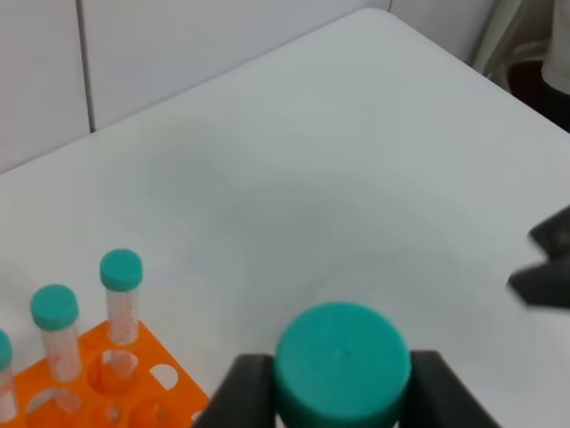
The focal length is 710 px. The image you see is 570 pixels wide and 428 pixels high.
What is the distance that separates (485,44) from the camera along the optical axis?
1.208 metres

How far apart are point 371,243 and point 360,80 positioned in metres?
0.202

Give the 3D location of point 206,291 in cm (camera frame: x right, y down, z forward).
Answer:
(-5.3, 5.2, 48.0)

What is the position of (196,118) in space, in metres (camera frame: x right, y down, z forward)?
(-0.072, -0.079, 0.596)

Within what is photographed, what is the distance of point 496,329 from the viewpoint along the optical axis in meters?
0.498

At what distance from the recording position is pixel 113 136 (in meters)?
0.564

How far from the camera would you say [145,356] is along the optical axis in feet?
1.243

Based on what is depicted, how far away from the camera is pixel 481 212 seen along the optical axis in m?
0.578

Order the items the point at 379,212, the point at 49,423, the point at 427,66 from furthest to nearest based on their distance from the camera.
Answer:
the point at 427,66
the point at 379,212
the point at 49,423

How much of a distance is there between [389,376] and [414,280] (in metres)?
0.416

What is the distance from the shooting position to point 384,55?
705 mm

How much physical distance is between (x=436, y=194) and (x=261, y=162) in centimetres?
14.6

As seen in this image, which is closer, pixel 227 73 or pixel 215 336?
pixel 215 336

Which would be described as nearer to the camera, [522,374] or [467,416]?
[467,416]

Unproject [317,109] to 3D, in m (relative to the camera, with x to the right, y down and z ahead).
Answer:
(0.029, -0.092, 0.630)

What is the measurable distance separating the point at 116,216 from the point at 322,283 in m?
0.153

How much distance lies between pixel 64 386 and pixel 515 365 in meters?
0.293

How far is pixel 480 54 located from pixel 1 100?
0.932 meters

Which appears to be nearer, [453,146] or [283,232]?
[283,232]

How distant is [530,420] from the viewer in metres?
0.453

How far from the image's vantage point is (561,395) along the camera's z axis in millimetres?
468

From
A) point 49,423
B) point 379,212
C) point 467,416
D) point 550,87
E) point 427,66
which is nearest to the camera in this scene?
point 467,416

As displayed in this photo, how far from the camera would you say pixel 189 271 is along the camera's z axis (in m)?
0.489
